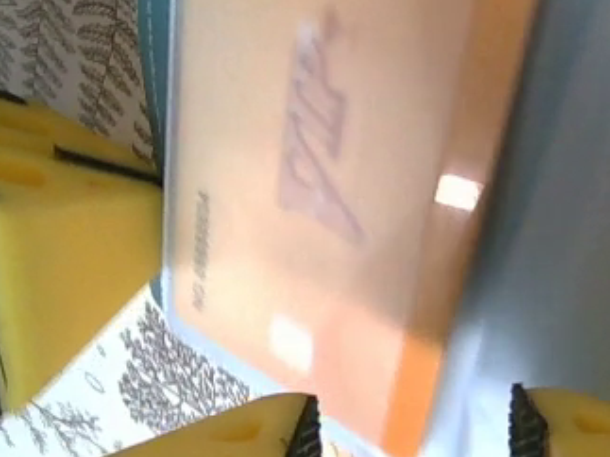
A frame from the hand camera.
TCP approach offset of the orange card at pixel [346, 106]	0.9 in.
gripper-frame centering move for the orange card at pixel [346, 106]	0.4 in to the left; 1.3 in up.
